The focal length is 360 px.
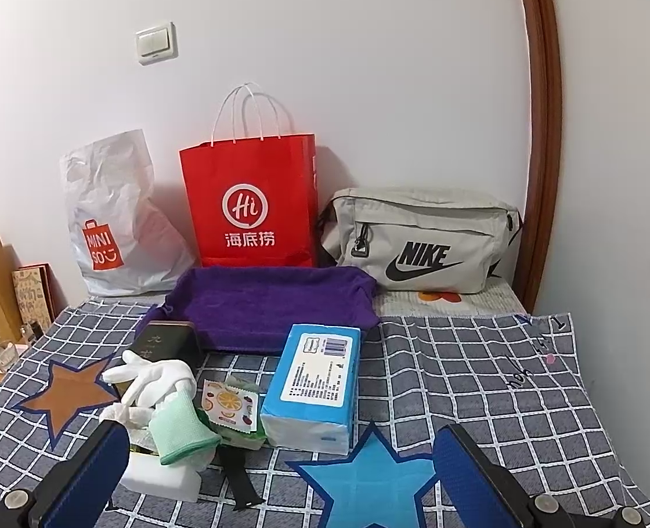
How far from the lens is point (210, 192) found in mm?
627

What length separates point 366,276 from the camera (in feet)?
2.062

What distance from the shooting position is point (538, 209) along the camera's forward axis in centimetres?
69.4

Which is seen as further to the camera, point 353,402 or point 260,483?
point 353,402

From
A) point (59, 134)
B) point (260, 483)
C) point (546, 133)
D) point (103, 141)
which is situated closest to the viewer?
point (260, 483)

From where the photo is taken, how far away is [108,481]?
0.073m

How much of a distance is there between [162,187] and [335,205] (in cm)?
39.7

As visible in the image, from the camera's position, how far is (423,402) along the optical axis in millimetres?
386

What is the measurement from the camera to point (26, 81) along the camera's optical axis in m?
0.604

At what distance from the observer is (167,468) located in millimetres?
258

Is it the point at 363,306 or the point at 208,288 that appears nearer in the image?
the point at 363,306

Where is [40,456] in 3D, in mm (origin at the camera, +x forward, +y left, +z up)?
(289, 350, -226)

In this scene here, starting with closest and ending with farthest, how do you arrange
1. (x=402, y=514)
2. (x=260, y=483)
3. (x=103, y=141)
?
(x=402, y=514)
(x=260, y=483)
(x=103, y=141)

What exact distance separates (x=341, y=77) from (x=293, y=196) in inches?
10.75

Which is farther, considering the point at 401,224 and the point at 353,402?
the point at 401,224

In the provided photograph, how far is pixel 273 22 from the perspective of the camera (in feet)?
1.959

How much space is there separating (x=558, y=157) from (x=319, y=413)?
2.294ft

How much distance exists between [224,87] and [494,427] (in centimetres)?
74.5

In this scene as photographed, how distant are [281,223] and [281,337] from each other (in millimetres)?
242

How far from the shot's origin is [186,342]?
435mm

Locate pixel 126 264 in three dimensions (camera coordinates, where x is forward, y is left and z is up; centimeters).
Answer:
(59.9, 37.0, 1.0)

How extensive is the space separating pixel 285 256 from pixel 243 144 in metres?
0.222

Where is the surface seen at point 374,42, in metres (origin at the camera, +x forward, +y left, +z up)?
(0.614, -0.110, 0.446)
